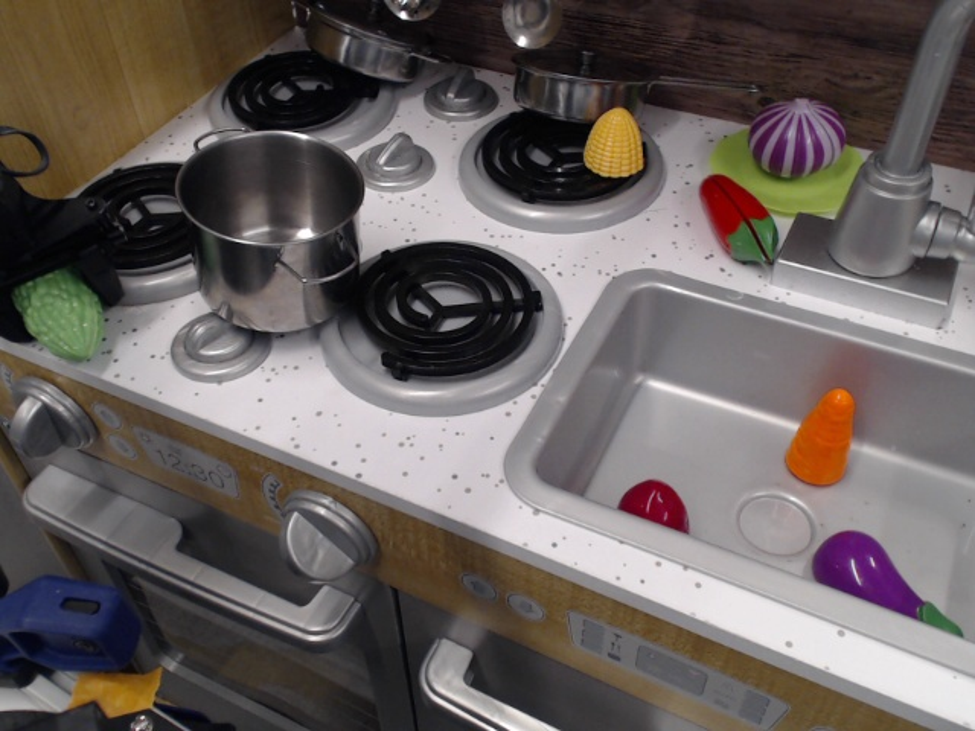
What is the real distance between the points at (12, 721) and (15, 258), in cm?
27.3
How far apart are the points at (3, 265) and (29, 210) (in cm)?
3.3
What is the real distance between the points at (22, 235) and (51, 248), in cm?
3.2
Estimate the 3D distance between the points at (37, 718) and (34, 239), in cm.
31.4
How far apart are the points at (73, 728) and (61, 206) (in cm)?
32.8
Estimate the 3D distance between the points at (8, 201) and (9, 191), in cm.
1.3
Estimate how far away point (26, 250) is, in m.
0.462
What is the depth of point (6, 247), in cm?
45.5
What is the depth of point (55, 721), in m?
0.212
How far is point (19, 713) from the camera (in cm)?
26.1
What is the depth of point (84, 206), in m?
0.473
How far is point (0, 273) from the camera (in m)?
0.480
